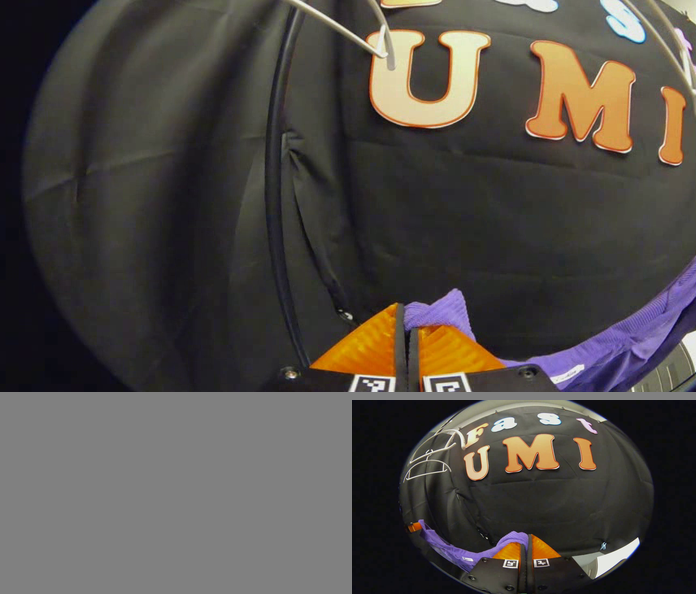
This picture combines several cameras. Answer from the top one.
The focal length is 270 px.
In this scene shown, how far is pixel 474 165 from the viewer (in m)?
0.571

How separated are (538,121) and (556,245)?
38.3cm

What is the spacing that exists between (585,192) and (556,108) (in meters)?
0.259

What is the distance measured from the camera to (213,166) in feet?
1.679

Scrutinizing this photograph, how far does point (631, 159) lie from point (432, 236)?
0.638 m

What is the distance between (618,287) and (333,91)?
47.06 inches

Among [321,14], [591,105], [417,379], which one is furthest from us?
[591,105]

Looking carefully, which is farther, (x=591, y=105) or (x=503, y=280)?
(x=503, y=280)

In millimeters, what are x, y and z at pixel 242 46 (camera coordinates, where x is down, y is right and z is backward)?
(-412, -296, -520)

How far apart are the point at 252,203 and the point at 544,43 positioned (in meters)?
0.874

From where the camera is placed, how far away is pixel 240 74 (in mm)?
539

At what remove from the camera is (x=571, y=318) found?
55.3 cm

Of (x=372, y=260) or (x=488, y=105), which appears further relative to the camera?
(x=372, y=260)

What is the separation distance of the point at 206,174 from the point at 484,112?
649 millimetres

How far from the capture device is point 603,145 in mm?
403

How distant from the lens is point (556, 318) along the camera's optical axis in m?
0.572

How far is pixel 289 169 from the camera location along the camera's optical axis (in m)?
0.709

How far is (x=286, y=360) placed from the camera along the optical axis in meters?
0.676

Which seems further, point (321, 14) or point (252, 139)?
point (252, 139)

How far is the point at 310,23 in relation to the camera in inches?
25.70

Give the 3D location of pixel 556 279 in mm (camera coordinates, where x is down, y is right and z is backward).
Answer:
(288, 581, -537)

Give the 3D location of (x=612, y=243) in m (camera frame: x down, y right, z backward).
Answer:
(0.176, 0.746, -0.444)

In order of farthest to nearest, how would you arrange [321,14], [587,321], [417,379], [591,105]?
1. [587,321]
2. [591,105]
3. [321,14]
4. [417,379]
